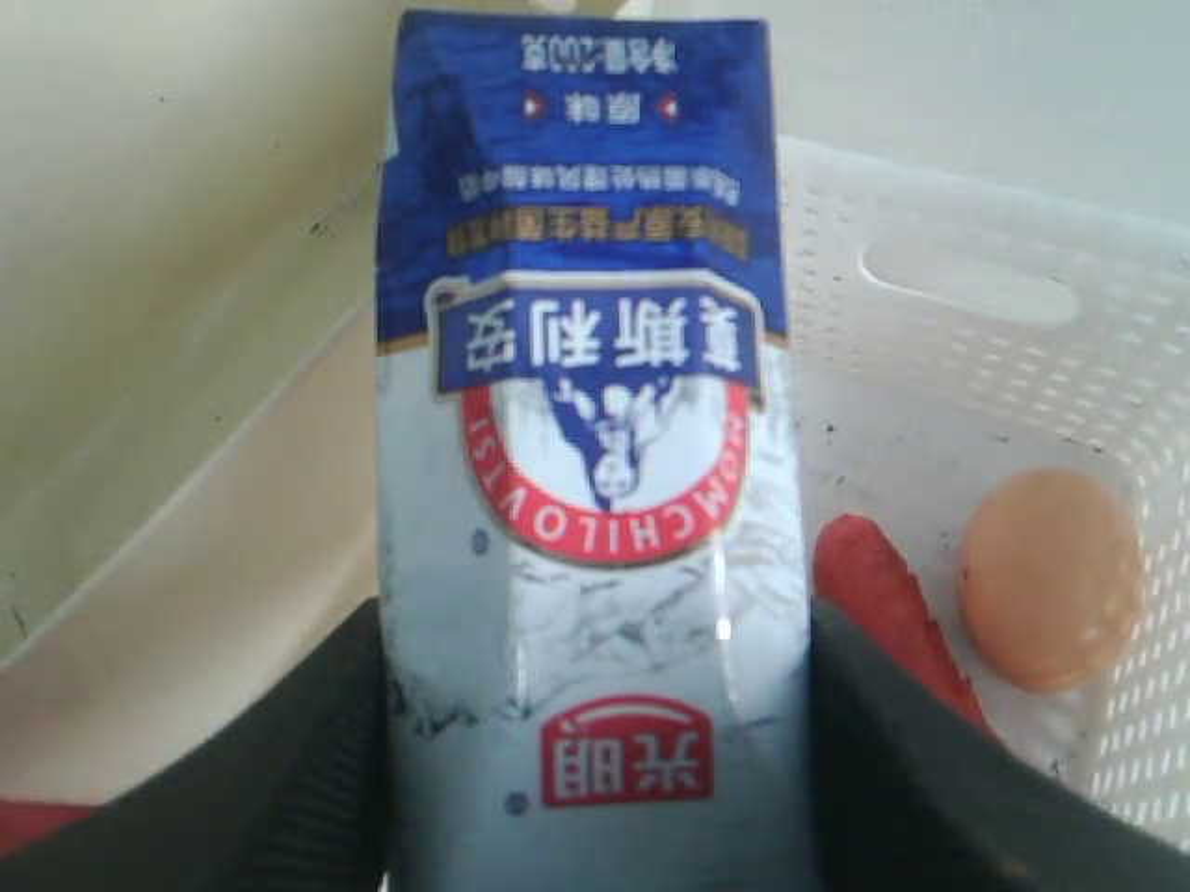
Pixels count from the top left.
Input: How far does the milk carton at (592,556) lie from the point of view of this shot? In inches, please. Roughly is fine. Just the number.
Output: 4
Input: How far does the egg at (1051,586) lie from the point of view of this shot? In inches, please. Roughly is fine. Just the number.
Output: 9
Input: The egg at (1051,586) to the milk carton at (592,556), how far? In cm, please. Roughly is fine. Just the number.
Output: 17
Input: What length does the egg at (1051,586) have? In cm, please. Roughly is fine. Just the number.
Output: 6
